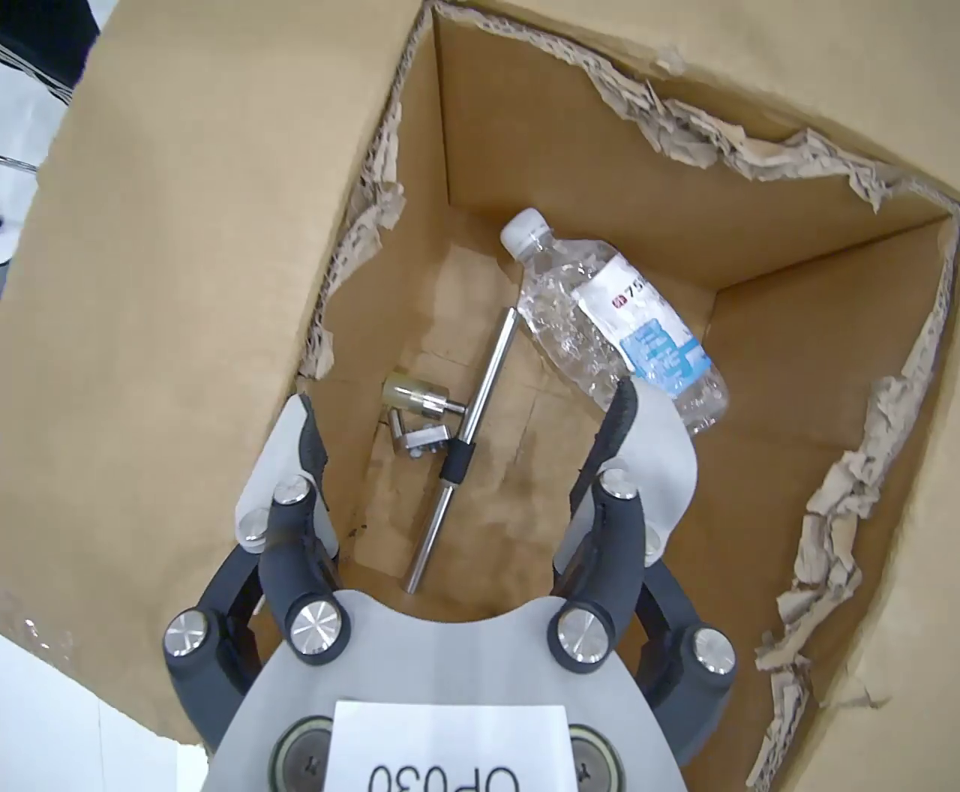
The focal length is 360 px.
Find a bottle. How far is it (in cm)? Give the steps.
Position in the image: (595, 314)
Endpoints: (505, 226), (706, 427)
Size in the image = sqrt((706 - 505)^2 + (427 - 226)^2) = 284 px
True size ≈ 18.3 cm
Distance from the camera = focal length * true size / size in the image = 360 * 18.3 / 284 = 23.2 cm
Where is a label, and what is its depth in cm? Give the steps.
Position in the image: (631, 314)
Endpoints: (598, 273), (688, 385)
Size in the image = sqrt((688 - 598)^2 + (385 - 273)^2) = 144 px
True size ≈ 8.9 cm
Distance from the camera = focal length * true size / size in the image = 360 * 8.9 / 144 = 22.2 cm
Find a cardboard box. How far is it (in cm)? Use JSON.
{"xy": [201, 199], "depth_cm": 12.4}
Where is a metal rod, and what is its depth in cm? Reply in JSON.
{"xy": [508, 325], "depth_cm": 26.7}
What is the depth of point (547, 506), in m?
0.276
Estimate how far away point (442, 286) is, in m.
0.275
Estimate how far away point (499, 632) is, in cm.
6.0
